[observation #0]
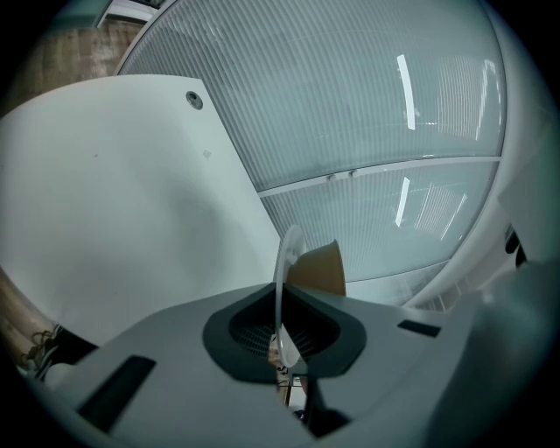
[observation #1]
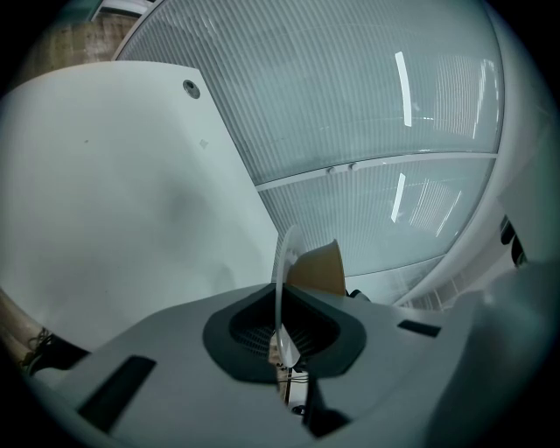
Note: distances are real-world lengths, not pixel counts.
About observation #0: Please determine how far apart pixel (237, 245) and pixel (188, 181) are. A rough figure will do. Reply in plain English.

0.22 metres

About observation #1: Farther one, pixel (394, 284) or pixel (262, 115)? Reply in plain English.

Pixel (394, 284), by depth.

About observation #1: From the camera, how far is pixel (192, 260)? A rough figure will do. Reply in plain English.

Depth: 0.23 metres.

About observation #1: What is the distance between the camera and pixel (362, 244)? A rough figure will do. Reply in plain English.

Maybe 0.84 metres.

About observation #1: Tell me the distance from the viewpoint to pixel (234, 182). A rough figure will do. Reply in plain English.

0.40 metres or so.

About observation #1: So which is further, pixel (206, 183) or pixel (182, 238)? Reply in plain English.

The more distant is pixel (206, 183).

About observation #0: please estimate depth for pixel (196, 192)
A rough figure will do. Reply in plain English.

0.27 metres, roughly.

